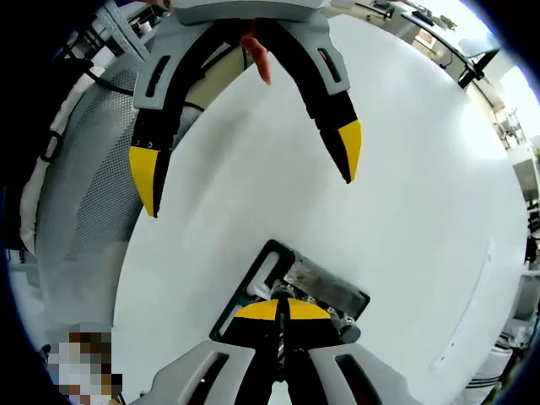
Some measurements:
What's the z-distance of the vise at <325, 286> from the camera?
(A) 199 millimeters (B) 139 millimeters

B

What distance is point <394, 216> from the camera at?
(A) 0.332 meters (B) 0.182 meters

B

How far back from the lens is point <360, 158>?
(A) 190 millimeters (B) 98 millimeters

A

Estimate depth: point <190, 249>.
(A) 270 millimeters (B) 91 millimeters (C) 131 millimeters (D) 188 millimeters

D

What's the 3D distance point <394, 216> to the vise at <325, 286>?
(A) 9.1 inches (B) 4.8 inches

B

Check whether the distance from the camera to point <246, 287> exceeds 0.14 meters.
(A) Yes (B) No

A

